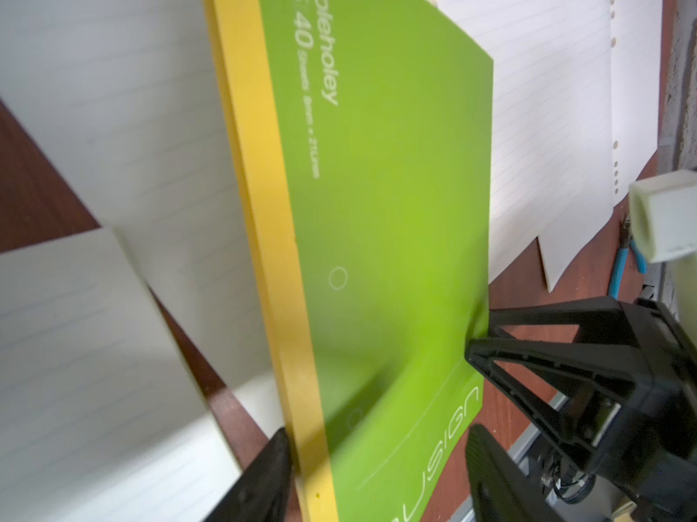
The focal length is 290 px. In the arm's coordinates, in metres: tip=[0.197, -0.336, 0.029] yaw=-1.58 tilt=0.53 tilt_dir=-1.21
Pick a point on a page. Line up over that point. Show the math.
Page: at (99, 441)
Where the gripper would land: (370, 406)
Gap right in the image ≈ -0.074 m
Gap up in the image ≈ 0.013 m (measured in the arm's xy plane; from this camera angle, the point appears below the landing spot)
Image right, in the arm's axes = (cos(yaw), sin(yaw)) = (cos(-1.58), sin(-1.58)) = (-0.009, -1.000)
Image up, in the arm's axes = (-sin(yaw), cos(yaw)) = (1.000, -0.009)
Move = gap right × image right + gap up × image up = -0.074 × (-0.009, -1.000) + 0.013 × (1.000, -0.009) = (0.014, 0.074) m
Target = tip + move = (0.197, -0.336) + (0.014, 0.074) = (0.211, -0.262) m
Distance to move = √(0.014² + 0.074²) = 0.075 m
Already lined up (within 0.02 m)? 0.075 ≥ 0.02, so no
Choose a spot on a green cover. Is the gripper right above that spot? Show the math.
Green cover: at (383, 77)
Where the gripper would land: (370, 406)
Gap right in the image ≈ 0.009 m
Gap up in the image ≈ 0.102 m
Image right, in the arm's axes = (cos(yaw), sin(yaw)) = (cos(-1.58), sin(-1.58)) = (-0.009, -1.000)
Image up, in the arm's axes = (-sin(yaw), cos(yaw)) = (1.000, -0.009)
Move = gap right × image right + gap up × image up = 0.009 × (-0.009, -1.000) + 0.102 × (1.000, -0.009) = (0.102, -0.010) m
Target = tip + move = (0.197, -0.336) + (0.102, -0.010) = (0.299, -0.346) m
Distance to move = √(0.102² + (-0.010)²) = 0.102 m
Lined up (within 0.02 m)? 0.102 ≥ 0.02, so no
